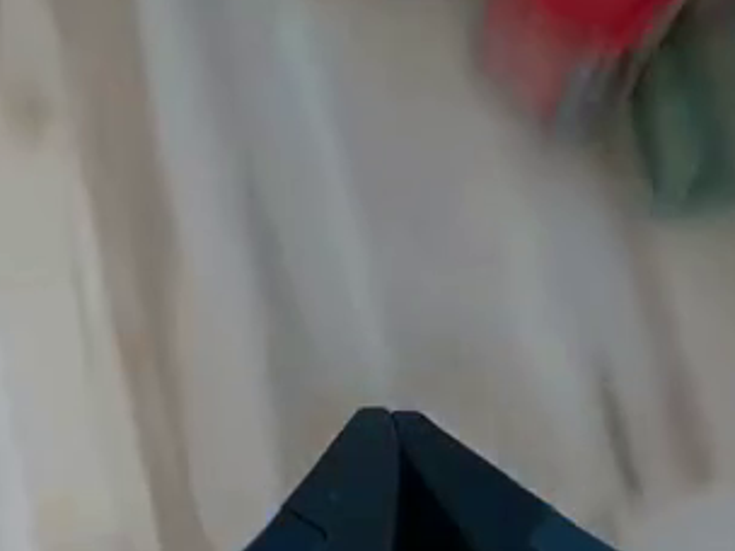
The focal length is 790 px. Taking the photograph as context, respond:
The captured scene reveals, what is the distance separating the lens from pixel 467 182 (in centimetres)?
25.4

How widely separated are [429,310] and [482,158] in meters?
0.052

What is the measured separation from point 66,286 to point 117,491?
2.87 inches

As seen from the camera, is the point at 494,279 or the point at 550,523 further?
the point at 494,279

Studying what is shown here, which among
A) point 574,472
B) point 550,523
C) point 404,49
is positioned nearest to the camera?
point 550,523

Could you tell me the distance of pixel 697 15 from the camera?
0.175 metres

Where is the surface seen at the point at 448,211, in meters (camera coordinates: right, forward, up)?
(0.025, 0.254, 0.020)

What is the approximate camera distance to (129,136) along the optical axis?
0.270m

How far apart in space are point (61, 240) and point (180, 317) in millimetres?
52

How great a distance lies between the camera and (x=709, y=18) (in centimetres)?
16.9

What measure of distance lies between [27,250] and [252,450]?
107 mm

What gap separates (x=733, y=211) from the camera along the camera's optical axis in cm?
24.4

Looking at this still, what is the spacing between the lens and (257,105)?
26.6cm

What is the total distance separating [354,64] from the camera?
10.37 inches

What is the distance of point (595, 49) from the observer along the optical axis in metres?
0.173

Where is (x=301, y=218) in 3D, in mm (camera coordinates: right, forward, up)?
(-23, 259, 19)

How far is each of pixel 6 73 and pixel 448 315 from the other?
18.1cm

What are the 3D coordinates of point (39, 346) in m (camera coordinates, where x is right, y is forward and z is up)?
(-0.115, 0.265, -0.025)

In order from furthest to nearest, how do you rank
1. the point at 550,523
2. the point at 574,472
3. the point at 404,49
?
the point at 404,49 > the point at 574,472 > the point at 550,523

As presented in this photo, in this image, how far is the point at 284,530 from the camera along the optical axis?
0.224 feet

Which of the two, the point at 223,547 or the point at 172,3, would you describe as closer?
the point at 223,547

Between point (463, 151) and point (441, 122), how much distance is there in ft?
0.039

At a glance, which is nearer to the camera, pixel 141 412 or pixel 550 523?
pixel 550 523
